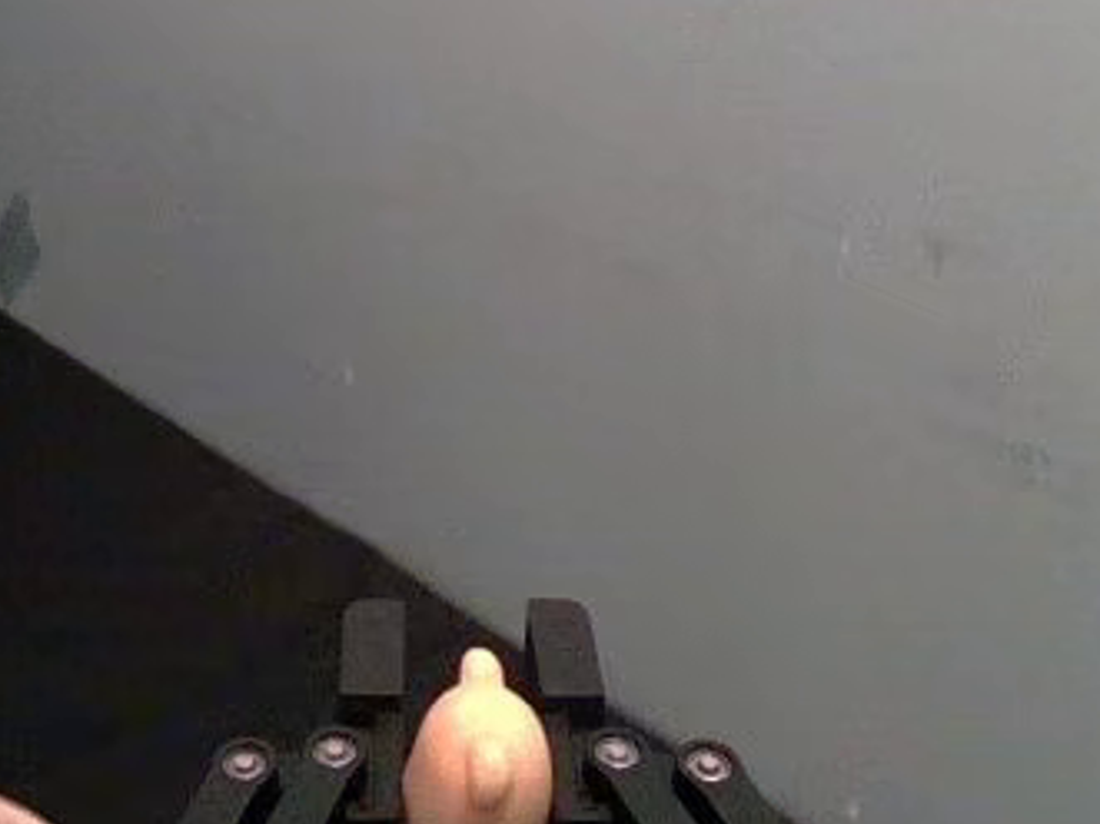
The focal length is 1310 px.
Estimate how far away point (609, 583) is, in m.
0.538
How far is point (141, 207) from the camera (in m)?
0.764
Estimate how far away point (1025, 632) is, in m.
0.420
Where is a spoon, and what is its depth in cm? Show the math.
Position in the image: (473, 759)
Edge pixels: (403, 769), (553, 769)
Size in pixels = 553 - 403 = 150 px
Real size ≈ 1.5 cm
Distance from the camera = focal length * real size / size in pixels = 1310 * 1.5 / 150 = 13.1 cm
